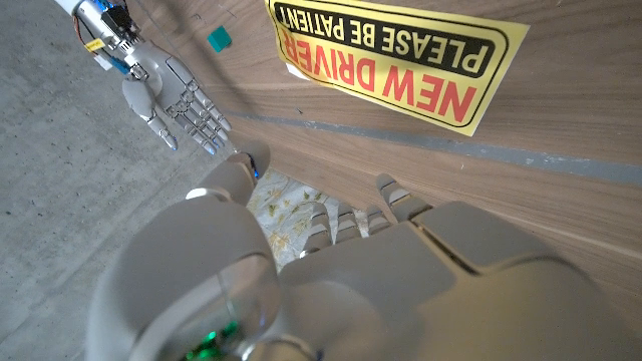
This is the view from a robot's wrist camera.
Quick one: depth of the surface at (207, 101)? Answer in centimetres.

45.2 centimetres

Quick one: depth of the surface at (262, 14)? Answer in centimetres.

30.0 centimetres

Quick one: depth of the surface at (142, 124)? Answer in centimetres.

77.1 centimetres

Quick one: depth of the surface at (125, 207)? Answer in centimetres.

79.7 centimetres

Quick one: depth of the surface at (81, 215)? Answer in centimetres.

72.3 centimetres

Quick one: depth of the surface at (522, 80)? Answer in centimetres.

17.5 centimetres

